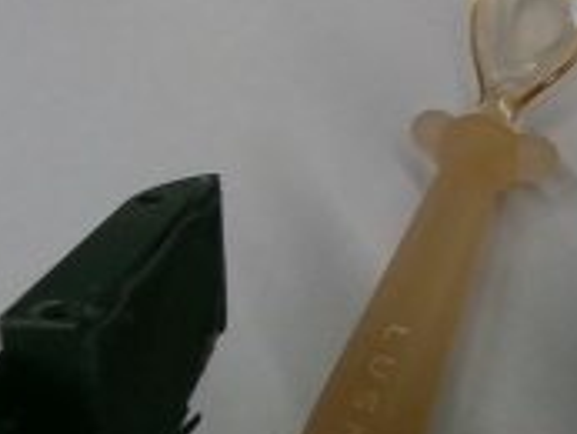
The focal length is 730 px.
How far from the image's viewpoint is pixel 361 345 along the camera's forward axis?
112mm

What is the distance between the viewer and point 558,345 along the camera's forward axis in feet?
0.388

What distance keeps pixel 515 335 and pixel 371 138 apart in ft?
0.153

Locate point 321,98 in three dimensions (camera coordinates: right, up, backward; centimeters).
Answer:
(0.7, 2.4, -14.8)

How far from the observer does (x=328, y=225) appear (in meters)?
0.136

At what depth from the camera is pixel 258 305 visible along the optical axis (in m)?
0.133

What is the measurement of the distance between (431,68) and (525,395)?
6.7cm

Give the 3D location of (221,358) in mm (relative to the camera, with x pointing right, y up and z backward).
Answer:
(-11, -24, -131)

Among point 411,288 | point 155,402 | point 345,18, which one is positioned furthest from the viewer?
point 345,18

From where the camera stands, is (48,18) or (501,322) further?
(48,18)

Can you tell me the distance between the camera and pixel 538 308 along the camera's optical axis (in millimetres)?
121

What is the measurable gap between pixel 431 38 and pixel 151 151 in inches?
2.43

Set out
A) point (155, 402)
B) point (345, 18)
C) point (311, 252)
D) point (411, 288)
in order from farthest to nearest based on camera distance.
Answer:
point (345, 18) > point (311, 252) > point (411, 288) > point (155, 402)

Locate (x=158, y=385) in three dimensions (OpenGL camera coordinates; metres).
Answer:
(-0.013, -0.017, -0.079)

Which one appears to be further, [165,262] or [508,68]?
[508,68]

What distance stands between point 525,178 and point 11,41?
0.385 ft

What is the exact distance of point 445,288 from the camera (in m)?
0.114

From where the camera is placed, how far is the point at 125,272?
2.91 inches

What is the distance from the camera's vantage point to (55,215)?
0.150m

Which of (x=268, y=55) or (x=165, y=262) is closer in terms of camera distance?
(x=165, y=262)

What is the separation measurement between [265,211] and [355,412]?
0.047m

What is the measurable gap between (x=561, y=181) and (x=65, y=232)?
95mm

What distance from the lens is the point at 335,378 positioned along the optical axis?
0.112 m
